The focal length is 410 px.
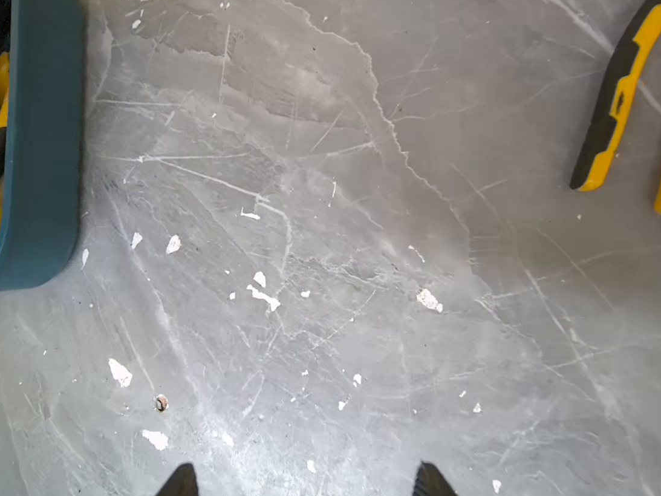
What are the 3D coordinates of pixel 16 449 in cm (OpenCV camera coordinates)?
(-22.5, 13.4, 27.1)

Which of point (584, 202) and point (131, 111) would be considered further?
point (131, 111)

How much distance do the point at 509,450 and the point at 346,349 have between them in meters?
0.096

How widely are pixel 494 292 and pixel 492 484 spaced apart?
0.093m

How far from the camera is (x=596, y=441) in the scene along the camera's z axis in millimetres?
215

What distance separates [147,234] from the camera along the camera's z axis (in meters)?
0.269

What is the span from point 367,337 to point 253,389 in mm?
76

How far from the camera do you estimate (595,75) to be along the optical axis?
233mm

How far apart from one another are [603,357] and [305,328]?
0.507ft

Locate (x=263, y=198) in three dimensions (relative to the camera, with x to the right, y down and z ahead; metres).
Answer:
(-0.043, -0.029, 0.257)

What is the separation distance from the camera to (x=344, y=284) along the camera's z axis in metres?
0.243

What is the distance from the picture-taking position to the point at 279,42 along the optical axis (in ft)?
0.872

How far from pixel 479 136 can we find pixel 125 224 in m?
0.232

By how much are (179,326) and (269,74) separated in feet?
0.538

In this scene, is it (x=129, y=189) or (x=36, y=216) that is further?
(x=129, y=189)

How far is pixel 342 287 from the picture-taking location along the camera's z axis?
0.798ft

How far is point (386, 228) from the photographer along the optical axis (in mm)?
242

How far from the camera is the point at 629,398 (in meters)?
0.215

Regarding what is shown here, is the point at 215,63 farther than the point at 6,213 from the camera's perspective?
Yes

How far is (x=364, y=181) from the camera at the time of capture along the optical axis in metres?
0.247

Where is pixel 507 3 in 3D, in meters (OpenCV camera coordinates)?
(0.099, -0.130, 0.244)
